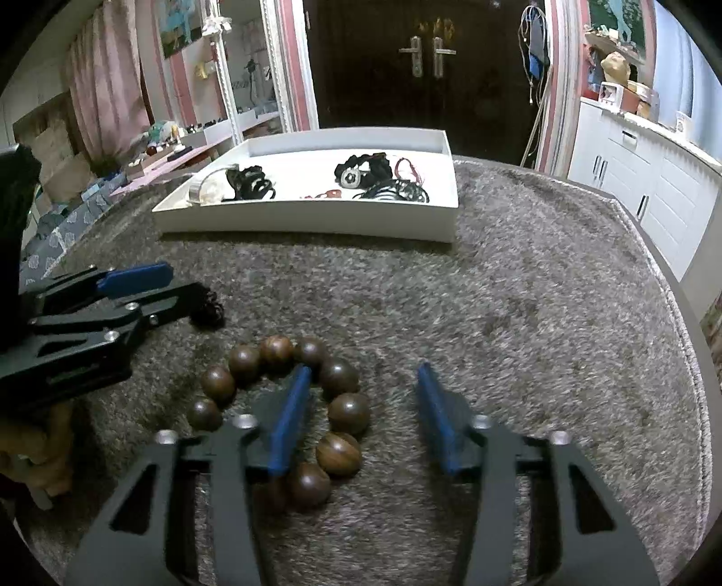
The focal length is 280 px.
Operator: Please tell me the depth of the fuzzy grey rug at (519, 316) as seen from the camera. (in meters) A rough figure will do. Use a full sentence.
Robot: Relative to the camera, the fuzzy grey rug at (519, 316) sits at a depth of 0.15 m.
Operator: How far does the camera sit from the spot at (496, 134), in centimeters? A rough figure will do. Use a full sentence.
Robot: In camera coordinates, the spot at (496, 134) has a depth of 132 cm.
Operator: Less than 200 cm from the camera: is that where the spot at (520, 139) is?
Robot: yes
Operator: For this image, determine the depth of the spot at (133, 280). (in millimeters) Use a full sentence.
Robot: From where the picture was taken, the spot at (133, 280) is about 140 mm away.
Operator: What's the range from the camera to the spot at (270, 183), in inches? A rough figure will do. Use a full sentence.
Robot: The camera is separated from the spot at (270, 183) by 10 in.
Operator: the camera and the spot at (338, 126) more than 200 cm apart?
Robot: no
